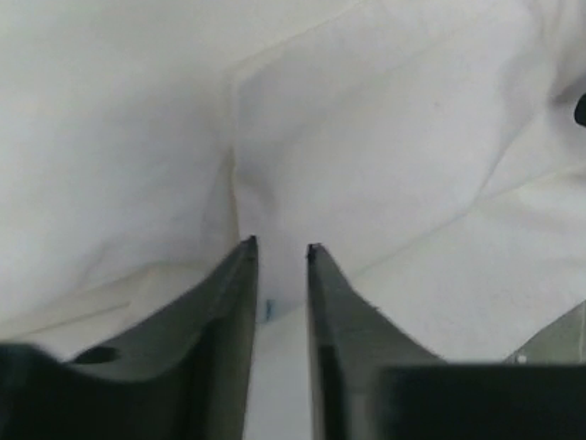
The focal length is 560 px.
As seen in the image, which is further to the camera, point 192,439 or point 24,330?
point 24,330

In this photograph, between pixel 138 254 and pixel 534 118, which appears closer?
pixel 138 254

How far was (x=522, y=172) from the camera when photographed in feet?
0.837

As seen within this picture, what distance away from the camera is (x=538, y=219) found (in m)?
0.266

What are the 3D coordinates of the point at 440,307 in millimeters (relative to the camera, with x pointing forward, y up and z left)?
(243, -38, -64)

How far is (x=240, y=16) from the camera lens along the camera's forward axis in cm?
18.1

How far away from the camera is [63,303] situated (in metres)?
0.172

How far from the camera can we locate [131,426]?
0.166 ft

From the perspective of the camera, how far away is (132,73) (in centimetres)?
17.0

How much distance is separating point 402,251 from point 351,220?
0.122ft

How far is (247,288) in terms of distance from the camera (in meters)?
0.117

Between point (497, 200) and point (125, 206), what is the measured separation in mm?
164

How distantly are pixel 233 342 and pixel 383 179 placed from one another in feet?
0.408

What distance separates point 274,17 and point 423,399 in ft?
0.572

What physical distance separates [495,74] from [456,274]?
0.089 metres

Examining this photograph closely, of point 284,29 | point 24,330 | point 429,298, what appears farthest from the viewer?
point 429,298

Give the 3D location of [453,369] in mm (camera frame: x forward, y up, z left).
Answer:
(33, -9, -10)

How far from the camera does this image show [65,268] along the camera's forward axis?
17.0cm

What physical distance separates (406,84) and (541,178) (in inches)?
3.78

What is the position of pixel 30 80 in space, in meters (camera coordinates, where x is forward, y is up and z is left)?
(0.158, 0.040, 0.075)

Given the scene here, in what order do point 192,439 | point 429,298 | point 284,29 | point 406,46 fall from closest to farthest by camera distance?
point 192,439 < point 284,29 < point 406,46 < point 429,298

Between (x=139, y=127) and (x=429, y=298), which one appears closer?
(x=139, y=127)

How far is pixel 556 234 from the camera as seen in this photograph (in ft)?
0.896
